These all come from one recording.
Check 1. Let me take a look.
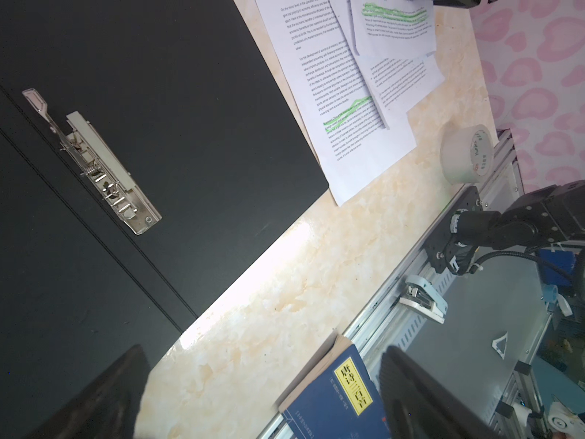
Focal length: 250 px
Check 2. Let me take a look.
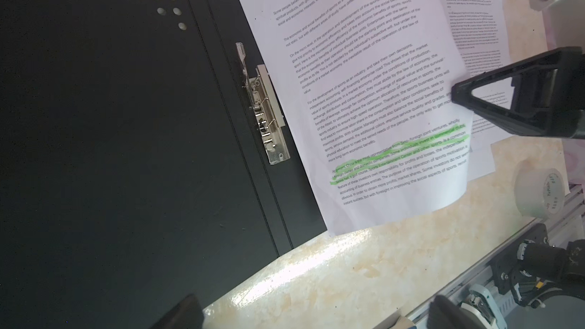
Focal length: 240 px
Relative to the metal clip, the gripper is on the right.
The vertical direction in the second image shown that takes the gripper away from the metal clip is down.
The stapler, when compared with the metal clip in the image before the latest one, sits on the right.
